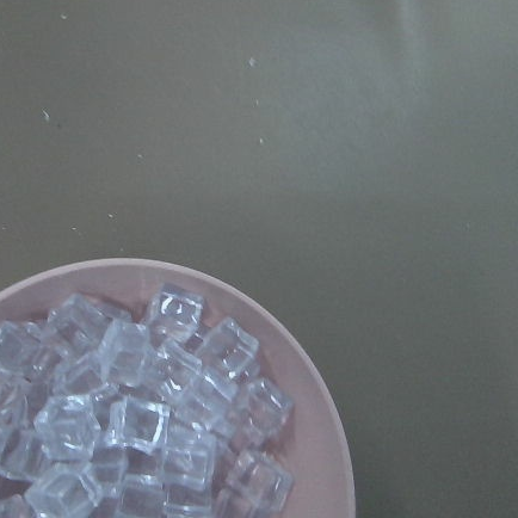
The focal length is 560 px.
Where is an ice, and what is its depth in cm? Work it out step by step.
Location: (66, 423)
Opposite edges: (35, 427), (99, 427)
Size in the image = 99 - 35 = 64 px
True size ≈ 2.9 cm
Distance from the camera = focal length × true size / size in the image = 560 × 2.9 / 64 = 25.4 cm
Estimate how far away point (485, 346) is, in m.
0.399
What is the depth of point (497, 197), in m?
0.447
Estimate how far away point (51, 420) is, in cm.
25.7
